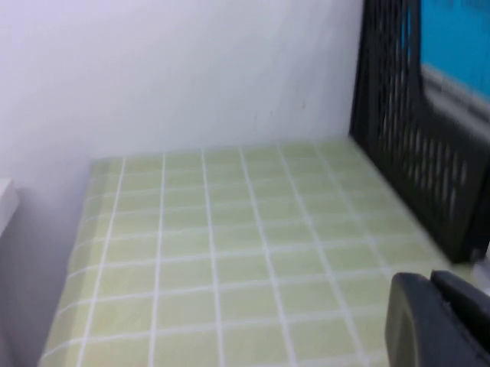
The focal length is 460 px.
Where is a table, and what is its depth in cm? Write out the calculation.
Location: (230, 253)
Edges: (73, 252), (440, 252)
Size in pixels = 440 - 73 = 367 px
Real size: about 33.9 cm
Depth = focal length * real size / size in pixels = 460 * 33.9 / 367 = 42.5 cm
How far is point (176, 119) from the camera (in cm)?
59.5
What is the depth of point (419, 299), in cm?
9.8
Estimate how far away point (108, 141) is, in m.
0.593
